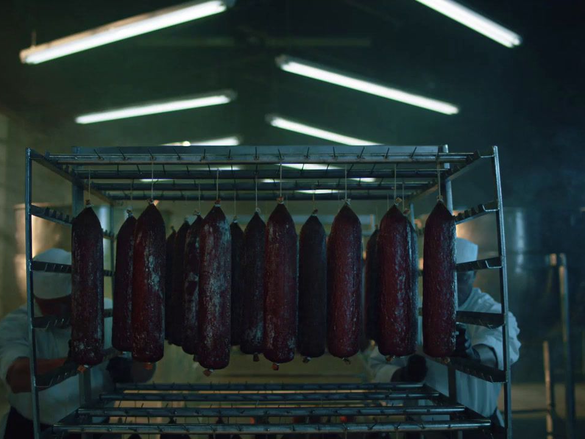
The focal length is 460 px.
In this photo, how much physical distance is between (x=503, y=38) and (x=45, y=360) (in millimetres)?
5332

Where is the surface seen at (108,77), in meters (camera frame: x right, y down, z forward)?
(-2.41, -1.87, 5.86)

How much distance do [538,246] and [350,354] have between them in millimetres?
3022

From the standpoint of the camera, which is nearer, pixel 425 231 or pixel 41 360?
pixel 425 231

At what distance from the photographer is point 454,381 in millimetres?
2627

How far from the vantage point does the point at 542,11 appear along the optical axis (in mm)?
5118

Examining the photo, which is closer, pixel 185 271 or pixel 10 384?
pixel 185 271

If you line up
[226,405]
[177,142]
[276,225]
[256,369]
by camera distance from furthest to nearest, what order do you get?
[177,142] → [256,369] → [226,405] → [276,225]

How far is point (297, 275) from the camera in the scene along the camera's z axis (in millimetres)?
2248

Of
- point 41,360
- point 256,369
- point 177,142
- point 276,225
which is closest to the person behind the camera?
point 276,225

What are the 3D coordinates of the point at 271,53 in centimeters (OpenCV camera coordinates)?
(-28, -212, 585)

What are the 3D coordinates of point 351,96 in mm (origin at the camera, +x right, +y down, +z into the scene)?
(795, -1665, 6301)

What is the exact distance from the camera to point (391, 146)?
2267 mm

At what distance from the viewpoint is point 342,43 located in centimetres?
583

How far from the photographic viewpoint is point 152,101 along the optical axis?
5.93 metres

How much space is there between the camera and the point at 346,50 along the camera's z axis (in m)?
5.86

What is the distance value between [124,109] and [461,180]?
5.22 metres

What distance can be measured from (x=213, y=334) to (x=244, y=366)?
3462 millimetres

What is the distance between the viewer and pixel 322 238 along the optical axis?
232cm

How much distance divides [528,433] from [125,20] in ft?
19.4

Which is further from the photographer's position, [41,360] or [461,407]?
[41,360]

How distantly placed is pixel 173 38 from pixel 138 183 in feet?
12.0

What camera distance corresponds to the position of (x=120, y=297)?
226 cm
